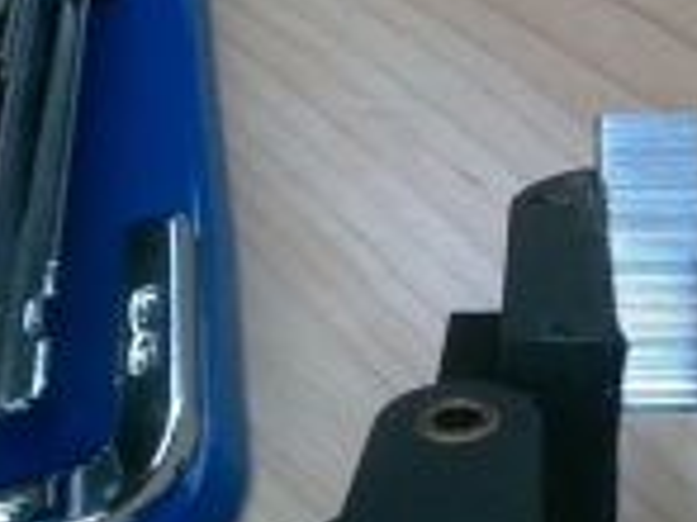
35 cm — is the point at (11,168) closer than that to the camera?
Yes
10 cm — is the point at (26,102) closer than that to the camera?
No
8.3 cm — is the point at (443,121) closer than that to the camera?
No
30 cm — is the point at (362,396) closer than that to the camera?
Yes
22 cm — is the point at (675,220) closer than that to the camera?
Yes
